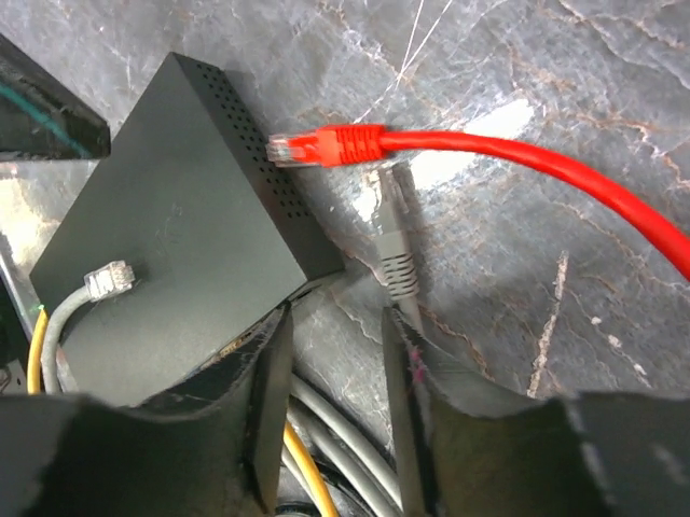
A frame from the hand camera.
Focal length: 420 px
[INFO] the grey plug at <394, 231> left or right of hand: Right.
[INFO] distance from camera to the switch at <184, 226>: 15.9 centimetres.
[INFO] the switch at <184, 226> side relative to gripper (left/right): Left.
[INFO] the red plug at <325, 145> distance from fingertips: 5.9 centimetres.
